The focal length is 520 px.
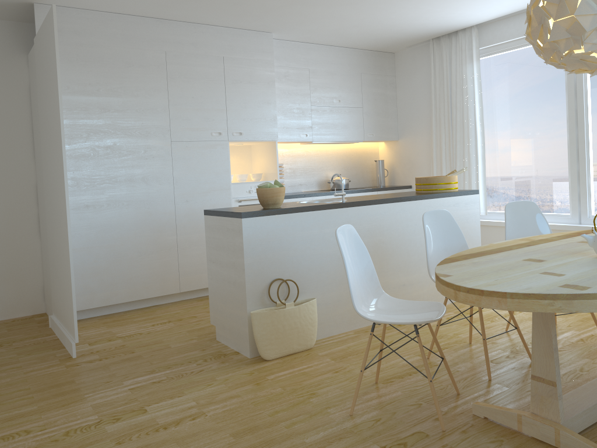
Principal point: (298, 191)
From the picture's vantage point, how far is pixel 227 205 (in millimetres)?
5237

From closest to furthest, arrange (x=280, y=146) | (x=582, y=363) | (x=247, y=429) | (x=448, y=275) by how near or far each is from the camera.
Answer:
(x=448, y=275) < (x=247, y=429) < (x=582, y=363) < (x=280, y=146)

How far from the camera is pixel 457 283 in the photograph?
1980mm

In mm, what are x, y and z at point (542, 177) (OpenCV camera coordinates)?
(2514, -148, 5317)

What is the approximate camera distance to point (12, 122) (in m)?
4.70

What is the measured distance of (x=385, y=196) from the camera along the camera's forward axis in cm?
436

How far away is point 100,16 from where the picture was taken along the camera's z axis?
4.55 m

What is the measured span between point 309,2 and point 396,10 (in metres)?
0.92

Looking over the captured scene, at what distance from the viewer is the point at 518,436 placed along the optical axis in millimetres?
2224

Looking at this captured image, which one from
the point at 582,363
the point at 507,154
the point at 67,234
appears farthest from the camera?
the point at 507,154

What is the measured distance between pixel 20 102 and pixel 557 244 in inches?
179

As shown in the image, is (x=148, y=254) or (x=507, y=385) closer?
(x=507, y=385)

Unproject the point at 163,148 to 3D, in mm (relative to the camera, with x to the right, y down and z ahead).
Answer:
(-1274, -405, 4871)

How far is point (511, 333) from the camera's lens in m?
3.57

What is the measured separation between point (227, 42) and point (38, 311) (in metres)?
3.17

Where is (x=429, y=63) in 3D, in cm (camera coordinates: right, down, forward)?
(159, -155, 625)

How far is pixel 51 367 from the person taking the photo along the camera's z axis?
11.0ft

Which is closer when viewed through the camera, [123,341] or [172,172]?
[123,341]

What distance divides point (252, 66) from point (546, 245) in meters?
3.58

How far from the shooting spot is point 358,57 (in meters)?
6.47

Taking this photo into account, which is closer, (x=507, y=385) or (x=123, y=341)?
(x=507, y=385)

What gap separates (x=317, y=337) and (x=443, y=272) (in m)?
1.68

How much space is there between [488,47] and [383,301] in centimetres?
403
